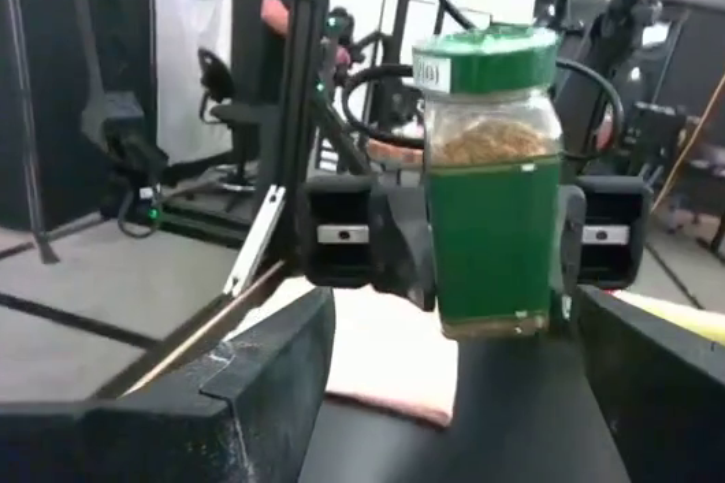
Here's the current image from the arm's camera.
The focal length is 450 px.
1. Horizontally speaking, is the cloth at pixel (394, 357) right of the tool tip?
No
2. Self-check: in my camera frame, up or down to aim at the jar at pixel (483, 70)?
Up
3. Along the direction of approach, how far does the cloth at pixel (394, 357) lie ahead of the tips? Round it.
Roughly 29cm
